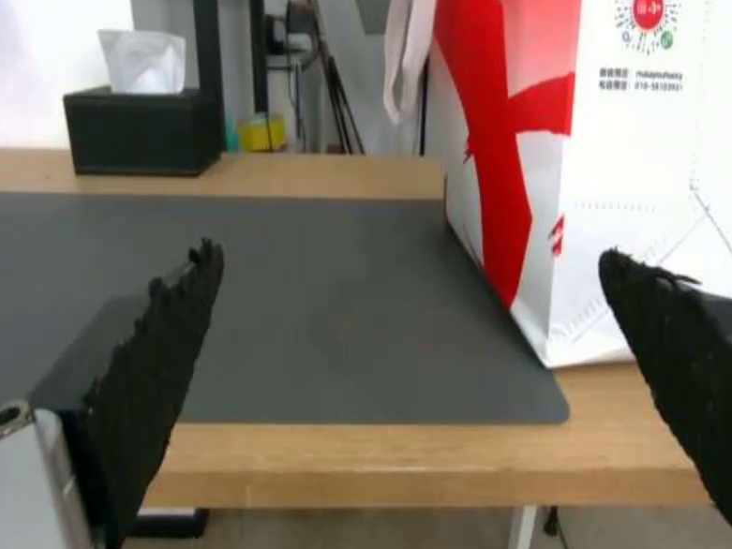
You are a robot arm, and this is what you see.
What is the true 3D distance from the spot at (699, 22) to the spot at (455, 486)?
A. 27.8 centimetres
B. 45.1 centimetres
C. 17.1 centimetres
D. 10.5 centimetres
A.

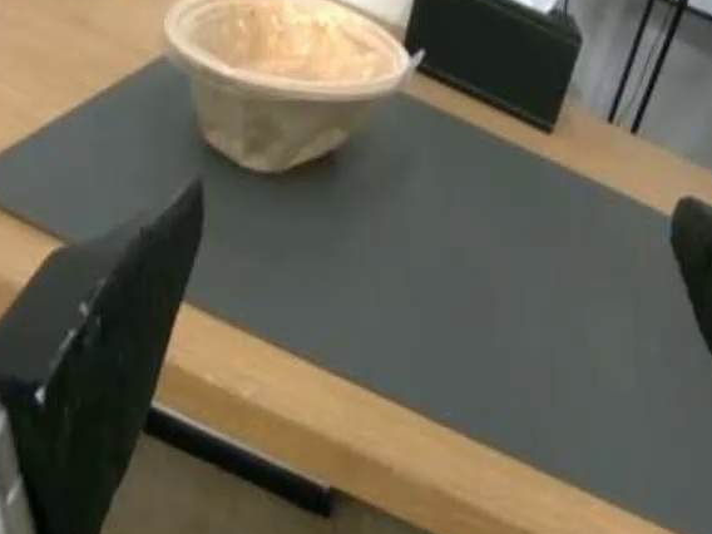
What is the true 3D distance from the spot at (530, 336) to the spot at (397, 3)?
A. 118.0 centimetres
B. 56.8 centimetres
B.

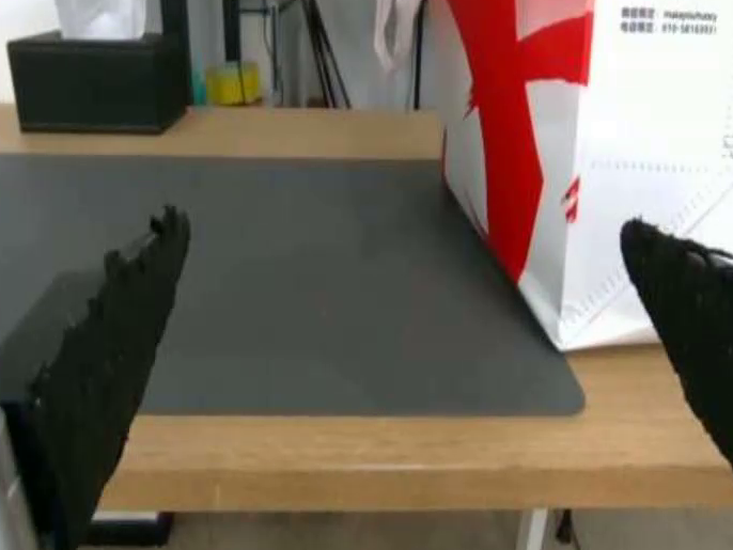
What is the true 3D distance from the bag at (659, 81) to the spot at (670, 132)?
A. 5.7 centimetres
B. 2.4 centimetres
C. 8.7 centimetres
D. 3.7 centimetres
B.

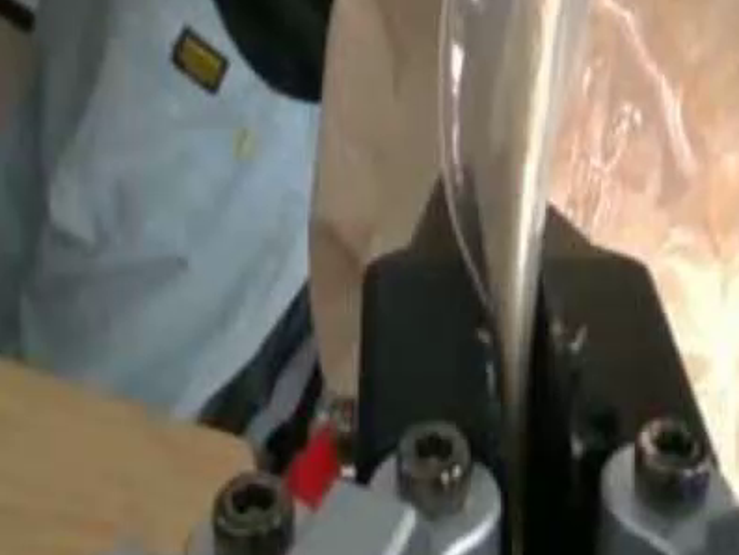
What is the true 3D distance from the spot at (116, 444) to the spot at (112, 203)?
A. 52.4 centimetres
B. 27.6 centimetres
B.

